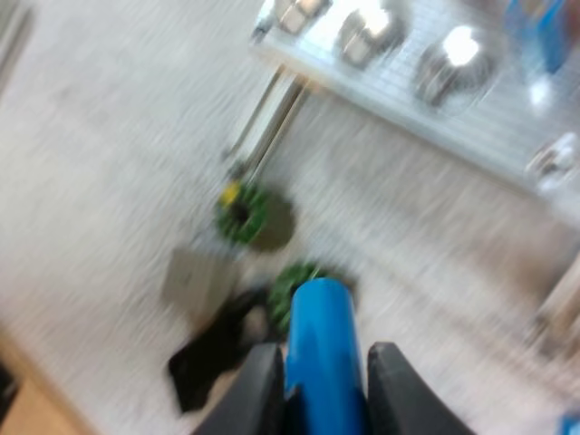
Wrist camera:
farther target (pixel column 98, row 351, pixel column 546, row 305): Pixel column 98, row 351.
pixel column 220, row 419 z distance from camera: 7.8 centimeters.
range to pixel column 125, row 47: 47.0 centimeters.
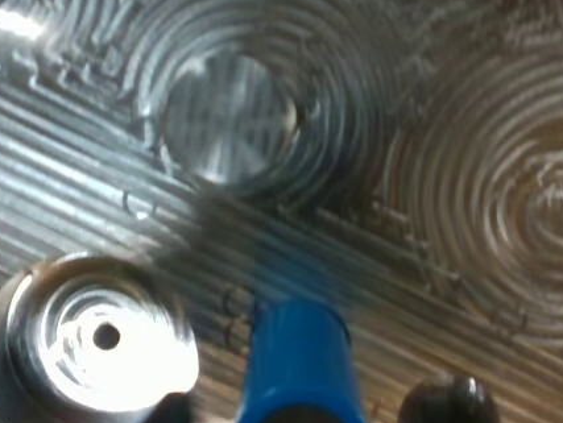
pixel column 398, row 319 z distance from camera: 14.7 centimeters.
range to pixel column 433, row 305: 14.6 centimeters.
